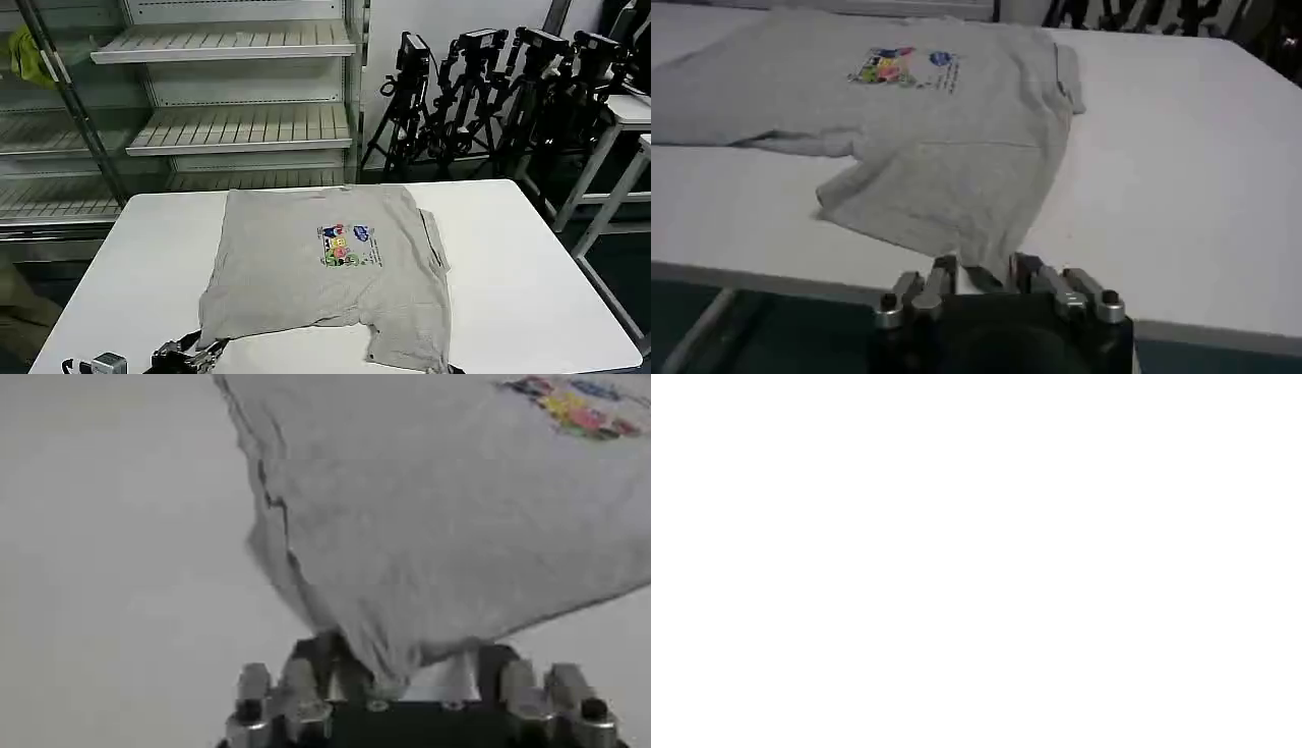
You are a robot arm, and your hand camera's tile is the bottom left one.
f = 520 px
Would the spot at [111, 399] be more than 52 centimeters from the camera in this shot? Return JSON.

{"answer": false}

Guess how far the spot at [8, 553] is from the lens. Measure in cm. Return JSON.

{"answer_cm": 25.9}

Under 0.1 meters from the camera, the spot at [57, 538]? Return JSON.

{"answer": false}

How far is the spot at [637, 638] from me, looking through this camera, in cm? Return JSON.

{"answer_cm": 23.5}

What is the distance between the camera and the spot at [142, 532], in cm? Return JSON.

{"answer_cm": 27.4}

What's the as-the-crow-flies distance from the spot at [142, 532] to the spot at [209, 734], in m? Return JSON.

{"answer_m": 0.120}

